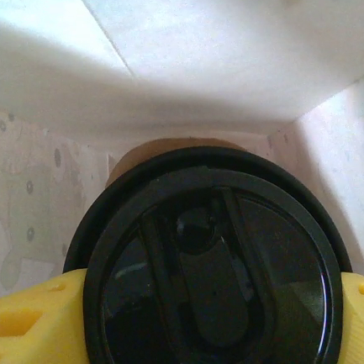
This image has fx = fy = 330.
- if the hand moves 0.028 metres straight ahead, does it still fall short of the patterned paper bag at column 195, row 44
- no
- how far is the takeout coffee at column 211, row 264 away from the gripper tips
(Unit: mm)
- Looks like 11 millimetres.
